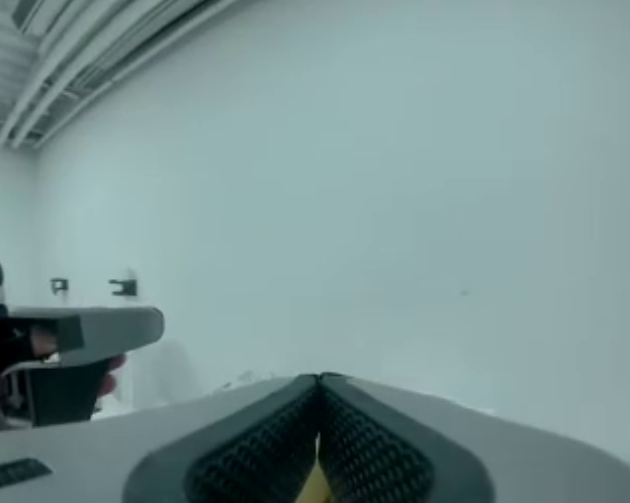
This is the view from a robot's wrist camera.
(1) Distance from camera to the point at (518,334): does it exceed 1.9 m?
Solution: no
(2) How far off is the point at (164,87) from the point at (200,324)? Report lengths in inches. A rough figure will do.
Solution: 55 in
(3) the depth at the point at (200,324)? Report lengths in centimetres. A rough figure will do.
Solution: 138 cm
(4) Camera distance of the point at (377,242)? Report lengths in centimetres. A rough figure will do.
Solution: 102 cm
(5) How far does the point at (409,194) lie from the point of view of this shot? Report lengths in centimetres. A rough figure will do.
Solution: 97 cm
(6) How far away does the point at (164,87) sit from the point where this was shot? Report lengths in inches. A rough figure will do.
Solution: 62 in
